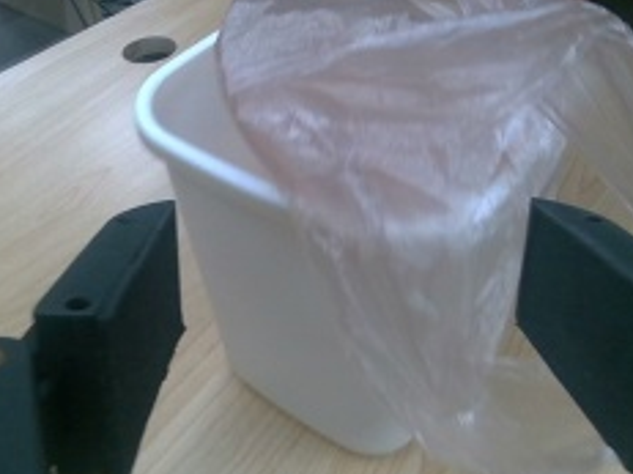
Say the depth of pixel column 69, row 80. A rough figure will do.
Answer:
19 inches.
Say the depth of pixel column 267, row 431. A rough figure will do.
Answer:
11 inches.
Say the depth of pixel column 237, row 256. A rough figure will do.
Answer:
8 inches.
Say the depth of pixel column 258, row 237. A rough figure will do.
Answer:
7 inches.
